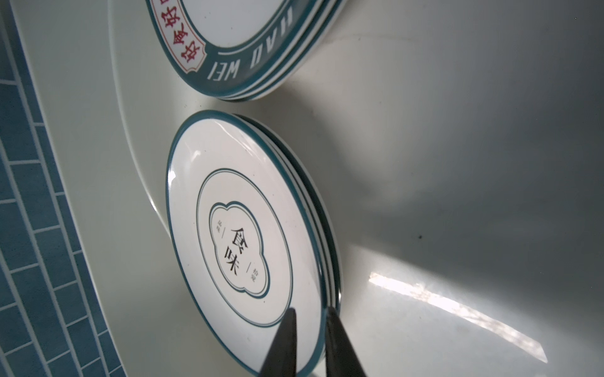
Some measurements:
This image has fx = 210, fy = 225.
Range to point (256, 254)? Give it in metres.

Approximately 0.14 meters.

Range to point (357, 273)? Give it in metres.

Approximately 0.12 meters.

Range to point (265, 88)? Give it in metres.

Approximately 0.11 meters.

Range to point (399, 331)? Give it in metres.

Approximately 0.11 meters.

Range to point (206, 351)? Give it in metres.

Approximately 0.20 meters.

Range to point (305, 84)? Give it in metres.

Approximately 0.11 meters.

